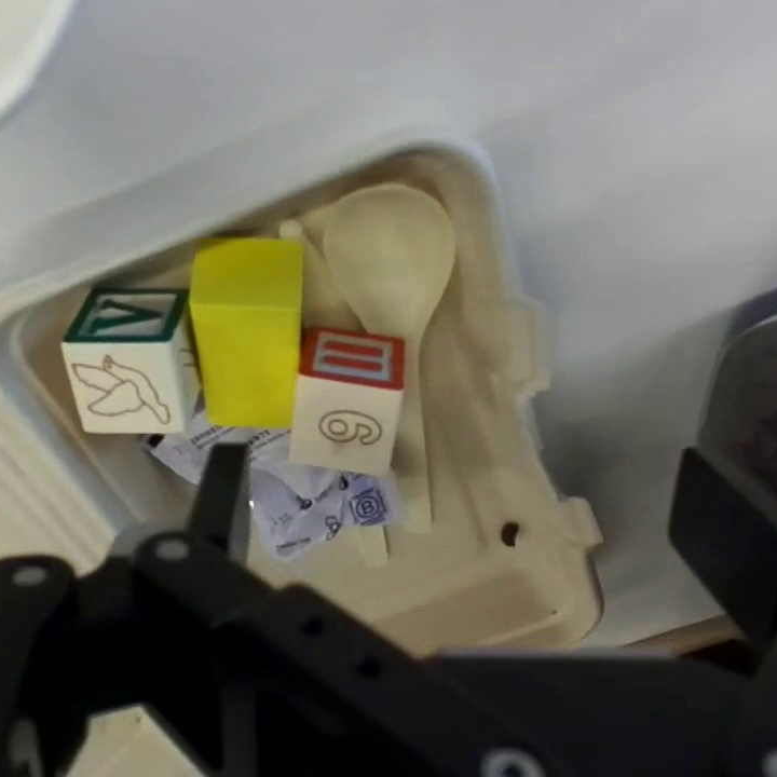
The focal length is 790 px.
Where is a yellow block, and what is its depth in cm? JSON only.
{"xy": [247, 334], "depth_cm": 21.6}
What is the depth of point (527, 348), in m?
0.234
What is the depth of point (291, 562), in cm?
30.8
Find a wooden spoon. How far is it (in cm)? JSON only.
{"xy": [390, 260], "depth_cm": 22.5}
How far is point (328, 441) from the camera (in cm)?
22.8
